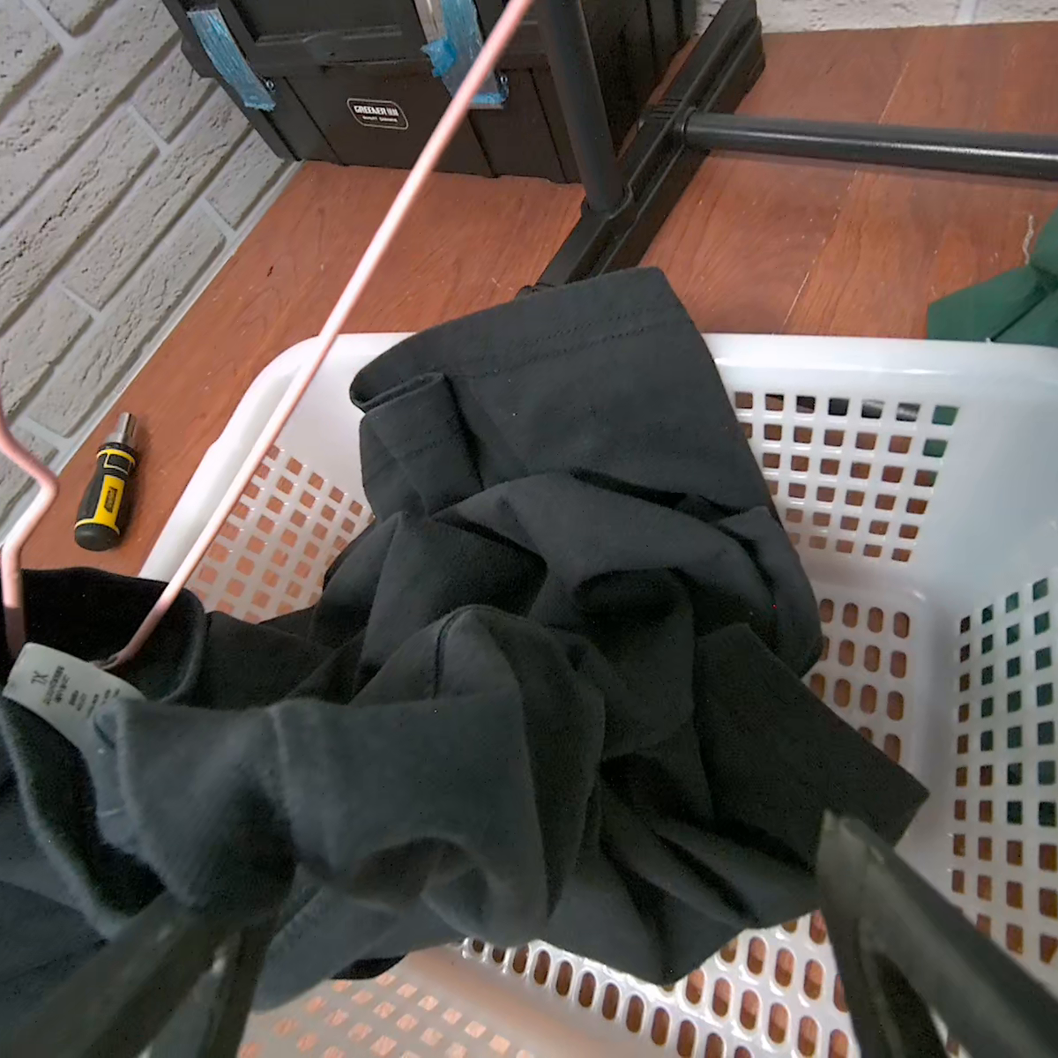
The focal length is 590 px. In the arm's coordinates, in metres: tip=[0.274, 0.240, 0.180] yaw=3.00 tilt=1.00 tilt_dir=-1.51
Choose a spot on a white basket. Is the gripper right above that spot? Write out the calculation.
White basket: pixel (1017, 385)
Going straight down, the gripper lands at: (652, 864)
Error right in the picture ~ 0.123 m
Error up in the picture ~ 0.117 m
Picture right, in the arm's axes = (cos(yaw), sin(yaw)) = (cos(3.00), sin(3.00)) = (-0.990, 0.141)
Picture up, in the arm's axes = (-sin(yaw), cos(yaw)) = (-0.141, -0.990)
Move = error right * picture right + error up * picture up = 0.123 * (-0.990, 0.141) + 0.117 * (-0.141, -0.990) = (-0.138, -0.098) m
Target = tip + move = (0.274, 0.240) + (-0.138, -0.098) = (0.136, 0.142) m
Distance to move = sqrt((-0.138)**2 + (-0.098)**2) = 0.169 m
Lined up (within 0.02 m)? 0.169 >= 0.02, so no
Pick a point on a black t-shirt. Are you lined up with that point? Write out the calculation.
Black t-shirt: pixel (559, 597)
Going straight down, the gripper lands at: (652, 864)
Error right in the picture ~ -0.025 m
Error up in the picture ~ 0.079 m
Picture right, in the arm's axes = (cos(yaw), sin(yaw)) = (cos(3.00), sin(3.00)) = (-0.990, 0.141)
Picture up, in the arm's axes = (-sin(yaw), cos(yaw)) = (-0.141, -0.990)
Move = error right * picture right + error up * picture up = -0.025 * (-0.990, 0.141) + 0.079 * (-0.141, -0.990) = (0.014, -0.082) m
Target = tip + move = (0.274, 0.240) + (0.014, -0.082) = (0.288, 0.158) m
Distance to move = sqrt(0.014**2 + (-0.082)**2) = 0.083 m
Lined up (within 0.02 m)? 0.083 >= 0.02, so no
